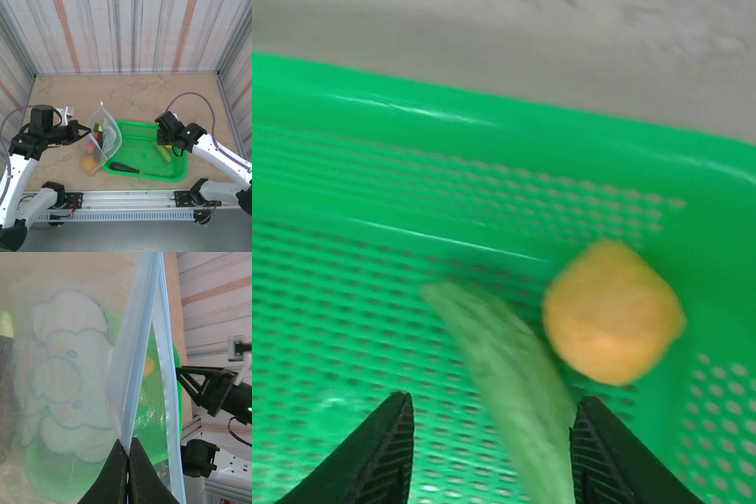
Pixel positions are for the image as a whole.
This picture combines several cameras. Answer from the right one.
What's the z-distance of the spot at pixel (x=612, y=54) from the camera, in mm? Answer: 243
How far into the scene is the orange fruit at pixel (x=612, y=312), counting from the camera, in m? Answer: 0.18
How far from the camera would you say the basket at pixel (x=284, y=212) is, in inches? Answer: 9
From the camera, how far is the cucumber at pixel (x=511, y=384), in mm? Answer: 193
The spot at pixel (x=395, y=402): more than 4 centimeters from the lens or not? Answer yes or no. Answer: Yes
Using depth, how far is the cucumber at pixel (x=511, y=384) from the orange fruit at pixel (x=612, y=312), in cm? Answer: 5
